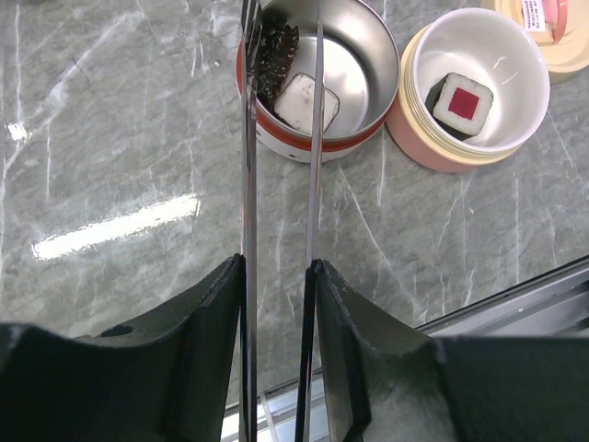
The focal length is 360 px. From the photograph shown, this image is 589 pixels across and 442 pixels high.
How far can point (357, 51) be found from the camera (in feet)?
0.93

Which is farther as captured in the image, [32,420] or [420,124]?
[420,124]

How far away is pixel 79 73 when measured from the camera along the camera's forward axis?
10.69 inches

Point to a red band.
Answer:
(363,55)

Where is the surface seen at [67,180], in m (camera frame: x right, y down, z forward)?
(-0.167, -0.031, 0.263)

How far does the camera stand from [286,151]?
10.37 inches

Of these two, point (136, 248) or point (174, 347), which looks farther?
point (136, 248)

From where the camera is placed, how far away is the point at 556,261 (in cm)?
31.7

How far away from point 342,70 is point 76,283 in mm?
260

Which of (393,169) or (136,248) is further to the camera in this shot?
(393,169)

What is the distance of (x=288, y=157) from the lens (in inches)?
10.91

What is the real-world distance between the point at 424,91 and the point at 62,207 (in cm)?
29.1

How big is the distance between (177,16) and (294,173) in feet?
0.52

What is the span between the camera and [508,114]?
0.956 feet

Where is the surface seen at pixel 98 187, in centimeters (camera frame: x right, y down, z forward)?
(-14.5, -2.7, 26.6)

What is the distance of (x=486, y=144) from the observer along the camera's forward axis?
0.957 feet

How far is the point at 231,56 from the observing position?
291 mm

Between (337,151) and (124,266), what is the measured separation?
17.6 centimetres
